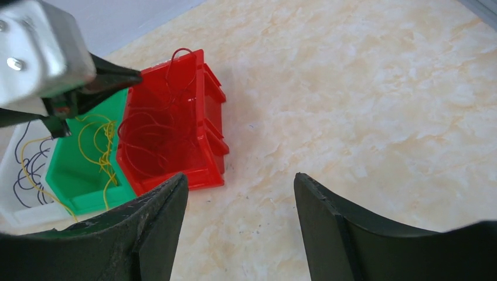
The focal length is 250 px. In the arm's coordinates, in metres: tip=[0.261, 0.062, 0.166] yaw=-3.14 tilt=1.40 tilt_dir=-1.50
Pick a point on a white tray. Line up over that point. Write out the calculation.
White tray: pixel (28, 209)
Spot straight below the gripper: (296, 228)
Offset right in the picture: about -0.392 m
Offset up in the picture: about 0.045 m
Picture right, in the arm's axes = (cos(yaw), sin(yaw)) = (cos(-3.14), sin(-3.14)) = (-1.000, -0.002)
Picture up, in the arm's axes = (-sin(yaw), cos(yaw)) = (0.002, -1.000)
Move = offset right * picture right + offset up * picture up = -0.392 * (-1.000, -0.002) + 0.045 * (0.002, -1.000) = (0.392, -0.044) m
Target = tip + move = (0.261, 0.062) + (0.392, -0.044) = (0.653, 0.018) m
Length of the move = sqrt(0.392^2 + (-0.044)^2) = 0.394 m
Lined up to begin with (within 0.02 m)? 0.394 >= 0.02, so no
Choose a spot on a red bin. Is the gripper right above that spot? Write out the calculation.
Red bin: pixel (171, 143)
Spot straight below the gripper: (296, 228)
Offset right in the picture: about -0.178 m
Offset up in the picture: about 0.136 m
Picture right, in the arm's axes = (cos(yaw), sin(yaw)) = (cos(-3.14), sin(-3.14)) = (-1.000, -0.002)
Picture up, in the arm's axes = (-sin(yaw), cos(yaw)) = (0.002, -1.000)
Move = offset right * picture right + offset up * picture up = -0.178 * (-1.000, -0.002) + 0.136 * (0.002, -1.000) = (0.178, -0.136) m
Target = tip + move = (0.261, 0.062) + (0.178, -0.136) = (0.439, -0.074) m
Length of the move = sqrt(0.178^2 + (-0.136)^2) = 0.224 m
Lined up (within 0.02 m)? 0.224 >= 0.02, so no
